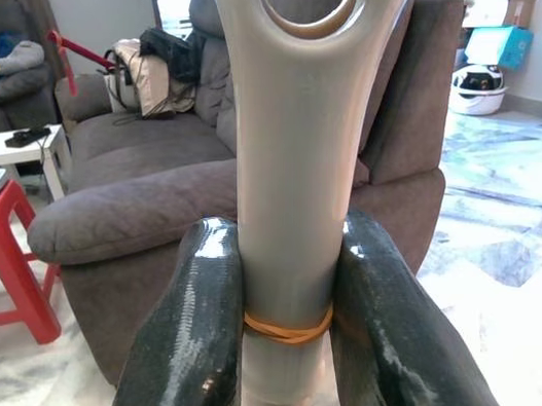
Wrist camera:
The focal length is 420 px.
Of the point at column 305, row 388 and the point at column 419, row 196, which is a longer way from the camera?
point at column 419, row 196
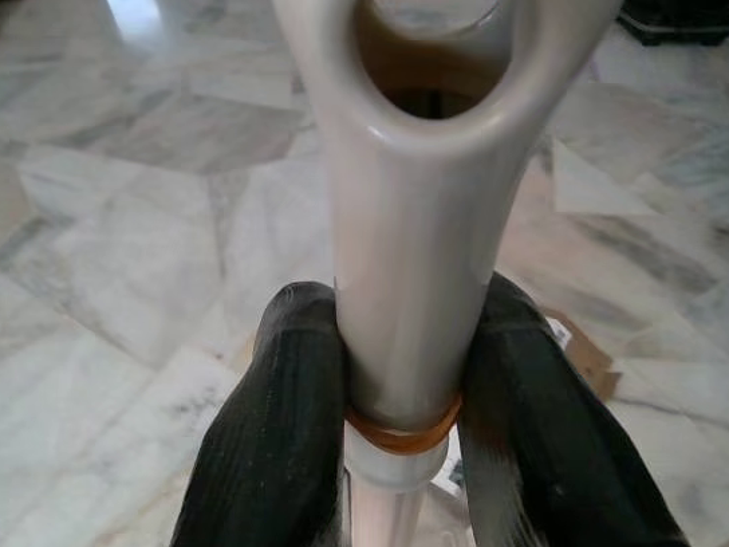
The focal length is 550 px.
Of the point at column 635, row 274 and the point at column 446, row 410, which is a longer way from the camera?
point at column 635, row 274
